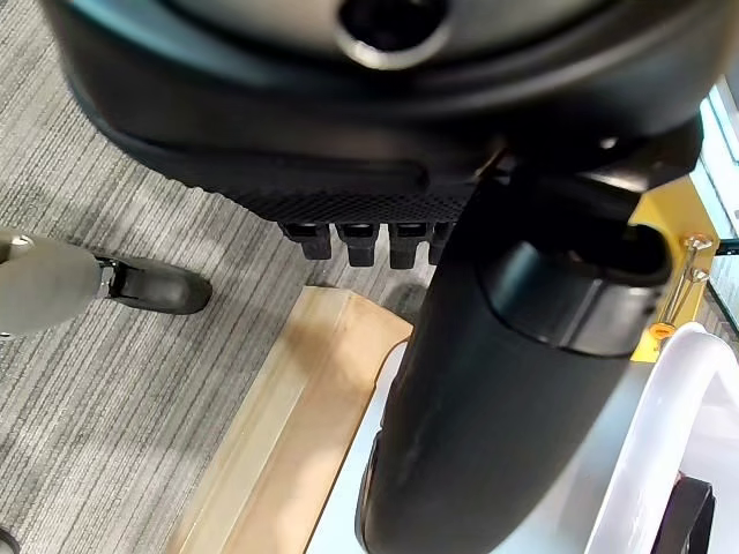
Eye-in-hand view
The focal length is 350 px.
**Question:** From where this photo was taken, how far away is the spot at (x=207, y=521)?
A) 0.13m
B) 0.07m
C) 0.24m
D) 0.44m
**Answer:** D)

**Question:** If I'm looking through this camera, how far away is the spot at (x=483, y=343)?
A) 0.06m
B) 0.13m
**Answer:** A)

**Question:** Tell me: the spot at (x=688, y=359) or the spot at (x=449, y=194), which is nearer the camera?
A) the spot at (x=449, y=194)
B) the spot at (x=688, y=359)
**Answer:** A)

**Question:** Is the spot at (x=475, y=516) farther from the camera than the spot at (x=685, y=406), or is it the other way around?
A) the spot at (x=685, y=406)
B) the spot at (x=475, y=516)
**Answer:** A)

